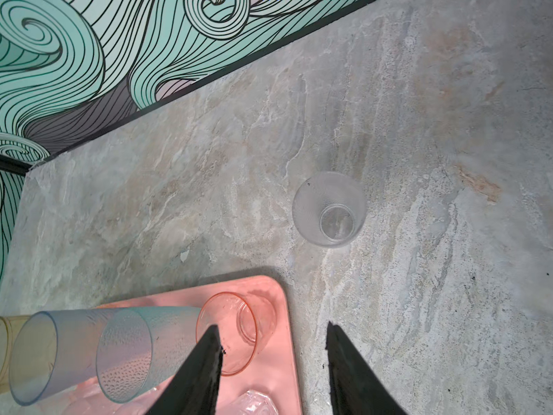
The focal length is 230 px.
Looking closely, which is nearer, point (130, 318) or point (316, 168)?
point (130, 318)

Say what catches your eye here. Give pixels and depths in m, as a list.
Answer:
- tray [277, 293]: 0.308 m

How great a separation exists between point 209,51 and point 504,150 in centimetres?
49.0

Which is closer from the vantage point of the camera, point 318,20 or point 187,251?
point 187,251

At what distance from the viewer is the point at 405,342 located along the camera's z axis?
0.843 feet

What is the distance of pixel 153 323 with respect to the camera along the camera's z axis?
0.232 meters

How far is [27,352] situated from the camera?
0.241 m

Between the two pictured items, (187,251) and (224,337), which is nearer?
(224,337)

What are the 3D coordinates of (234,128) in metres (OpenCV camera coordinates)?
(-0.074, -0.131, 0.409)

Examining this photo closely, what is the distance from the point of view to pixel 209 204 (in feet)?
1.265

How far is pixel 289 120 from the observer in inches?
14.79

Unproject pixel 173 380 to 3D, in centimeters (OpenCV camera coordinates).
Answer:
(-3.0, 4.7, 6.7)

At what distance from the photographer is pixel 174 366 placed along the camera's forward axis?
25.2 centimetres

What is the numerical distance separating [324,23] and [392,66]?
0.576ft

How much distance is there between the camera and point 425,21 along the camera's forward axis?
0.341m

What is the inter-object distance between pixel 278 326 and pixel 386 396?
254 mm

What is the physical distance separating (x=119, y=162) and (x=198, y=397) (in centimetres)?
54.6

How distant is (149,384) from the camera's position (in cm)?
22.3
